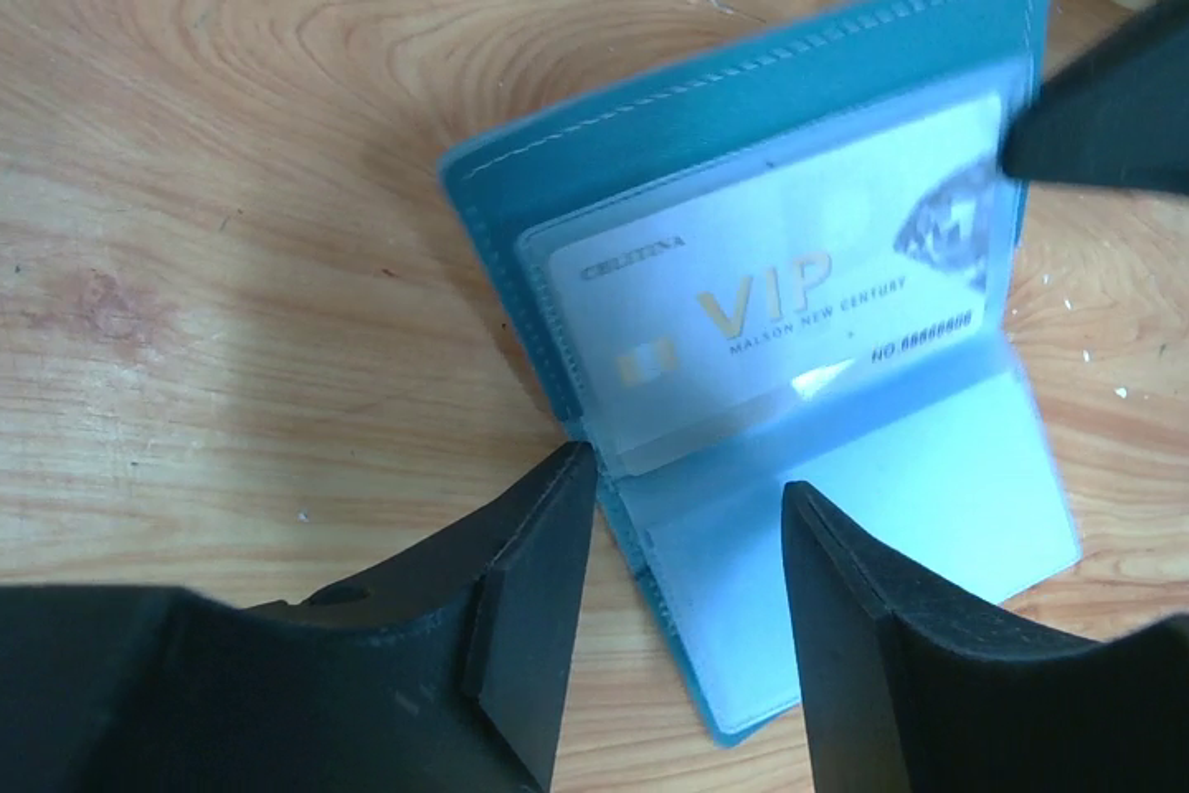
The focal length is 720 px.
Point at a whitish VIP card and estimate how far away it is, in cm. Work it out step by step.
Position in the image: (743, 301)
Opposite edges: (576, 358), (990, 220)
Span in pixels = sqrt((990 - 576)^2 + (358 - 220)^2) = 436 px
True span ≈ 8.7 cm
Distance = focal length * true span / span in pixels = 720 * 8.7 / 436 = 14.4 cm
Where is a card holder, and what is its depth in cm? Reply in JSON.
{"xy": [738, 218], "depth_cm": 12.2}
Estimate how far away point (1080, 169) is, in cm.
12.8
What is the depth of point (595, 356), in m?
0.127
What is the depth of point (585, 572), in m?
0.155
